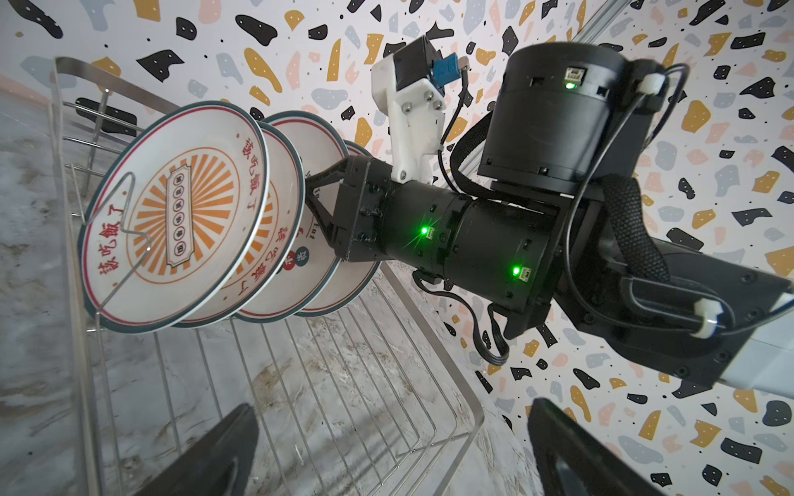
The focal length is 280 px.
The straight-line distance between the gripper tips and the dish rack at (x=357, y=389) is 28.7cm.
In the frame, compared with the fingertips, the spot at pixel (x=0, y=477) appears lower.
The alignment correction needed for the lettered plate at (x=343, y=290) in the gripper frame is 4.9cm left and 7.0cm down.
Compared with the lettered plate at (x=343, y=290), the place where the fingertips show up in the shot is lower.
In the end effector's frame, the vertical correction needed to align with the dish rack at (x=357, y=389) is 21.1cm down.
